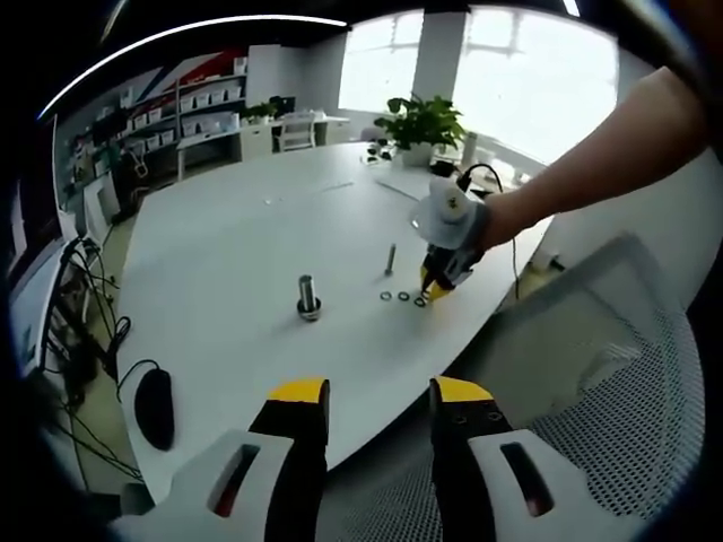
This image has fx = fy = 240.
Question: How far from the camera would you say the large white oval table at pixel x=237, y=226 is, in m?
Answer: It's about 0.495 m away.

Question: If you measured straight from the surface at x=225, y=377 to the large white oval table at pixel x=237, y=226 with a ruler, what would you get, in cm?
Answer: Best guess: 38.1 cm.

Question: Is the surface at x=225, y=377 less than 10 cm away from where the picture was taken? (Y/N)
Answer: N.

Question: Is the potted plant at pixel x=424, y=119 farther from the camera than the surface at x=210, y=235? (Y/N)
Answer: Y.

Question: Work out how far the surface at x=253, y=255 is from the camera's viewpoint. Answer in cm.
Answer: About 42.1 cm.

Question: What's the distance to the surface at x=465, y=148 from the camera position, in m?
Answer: Around 1.130 m.

